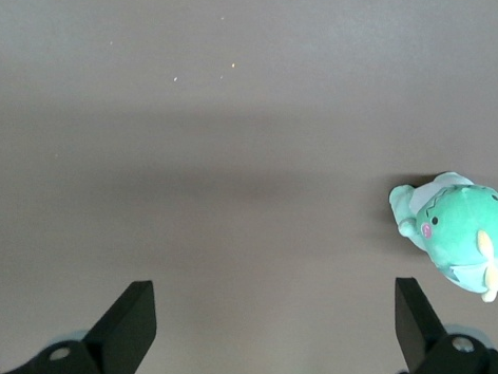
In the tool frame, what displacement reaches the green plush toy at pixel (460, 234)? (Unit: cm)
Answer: Go 17.1 cm to the right, 6.4 cm down and 23.5 cm forward.
